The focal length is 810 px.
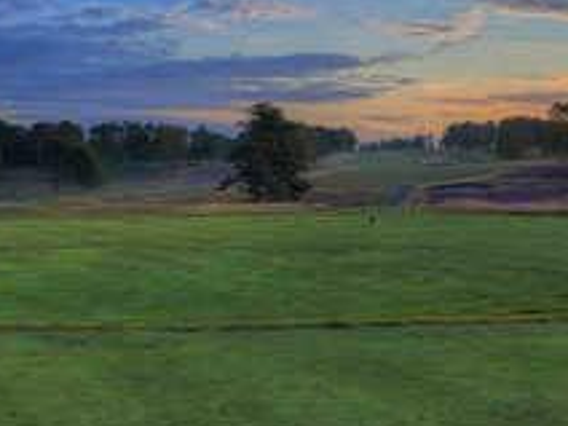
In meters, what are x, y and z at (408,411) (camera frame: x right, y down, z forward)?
(1.31, 2.05, 8.42)

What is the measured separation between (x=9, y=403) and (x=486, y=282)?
1644 cm

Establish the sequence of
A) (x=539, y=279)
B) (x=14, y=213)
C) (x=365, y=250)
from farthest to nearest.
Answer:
1. (x=14, y=213)
2. (x=365, y=250)
3. (x=539, y=279)

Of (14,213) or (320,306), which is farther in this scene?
(14,213)

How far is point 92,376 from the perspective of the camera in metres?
10.2

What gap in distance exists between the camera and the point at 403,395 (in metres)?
9.04

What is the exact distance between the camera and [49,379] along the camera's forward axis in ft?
33.4

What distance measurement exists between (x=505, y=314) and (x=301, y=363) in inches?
312

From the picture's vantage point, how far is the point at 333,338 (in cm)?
1254

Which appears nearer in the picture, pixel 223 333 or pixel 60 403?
pixel 60 403

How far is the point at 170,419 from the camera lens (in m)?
8.31

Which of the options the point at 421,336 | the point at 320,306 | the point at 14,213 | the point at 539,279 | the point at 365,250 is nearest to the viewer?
the point at 421,336

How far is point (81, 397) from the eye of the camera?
9.20 meters

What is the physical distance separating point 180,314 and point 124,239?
15.0 meters

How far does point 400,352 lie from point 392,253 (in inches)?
677

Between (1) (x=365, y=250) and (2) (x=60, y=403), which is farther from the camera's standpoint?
(1) (x=365, y=250)

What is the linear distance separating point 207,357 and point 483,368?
3673 mm

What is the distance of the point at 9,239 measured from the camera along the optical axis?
34601mm

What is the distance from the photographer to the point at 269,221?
139ft

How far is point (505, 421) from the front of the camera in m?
7.97

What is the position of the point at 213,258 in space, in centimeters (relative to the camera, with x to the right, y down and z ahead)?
(-227, 150, 2749)

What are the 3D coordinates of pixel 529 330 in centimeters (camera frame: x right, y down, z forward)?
(404, 193, 1306)

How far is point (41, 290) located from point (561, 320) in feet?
44.1
